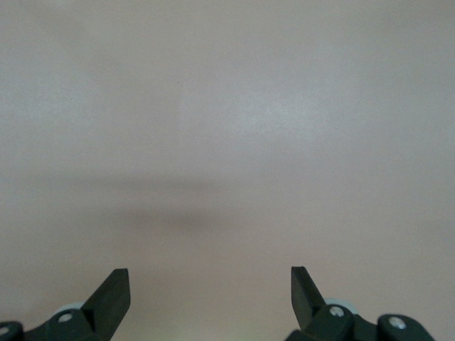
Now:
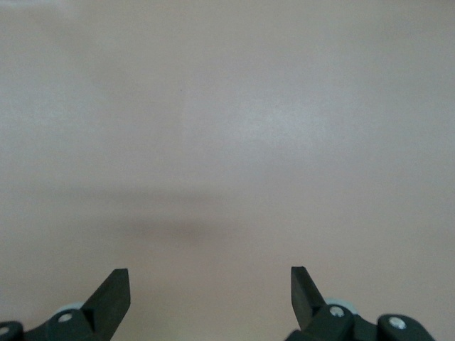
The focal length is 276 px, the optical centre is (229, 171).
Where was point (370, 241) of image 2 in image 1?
[369, 236]
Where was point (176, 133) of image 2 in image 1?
[174, 126]
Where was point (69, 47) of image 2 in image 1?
[62, 37]
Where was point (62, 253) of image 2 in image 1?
[60, 247]
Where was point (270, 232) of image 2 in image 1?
[269, 227]
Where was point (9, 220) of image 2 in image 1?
[5, 215]
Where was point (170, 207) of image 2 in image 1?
[168, 202]
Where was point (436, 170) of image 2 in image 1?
[437, 164]
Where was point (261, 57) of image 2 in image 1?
[260, 48]
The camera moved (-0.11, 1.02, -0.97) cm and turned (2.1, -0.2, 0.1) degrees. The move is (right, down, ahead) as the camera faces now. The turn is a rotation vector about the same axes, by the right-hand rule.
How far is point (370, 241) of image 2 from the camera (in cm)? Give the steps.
In image 1: (369, 236)
Lens distortion: small
Corrected for the turn = (369, 236) rotated by (-2.1, 0.2, -0.1) degrees = (372, 247)
Disparity in y = 247 - 241 = 6 px, too small to triangulate
Depth ≈ 65.2 cm
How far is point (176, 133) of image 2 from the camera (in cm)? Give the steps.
In image 1: (174, 126)
Lens distortion: small
Corrected for the turn = (174, 126) rotated by (-2.1, 0.2, -0.1) degrees = (175, 136)
Disparity in y = 136 - 133 = 3 px, too small to triangulate
Depth ≈ 63.5 cm
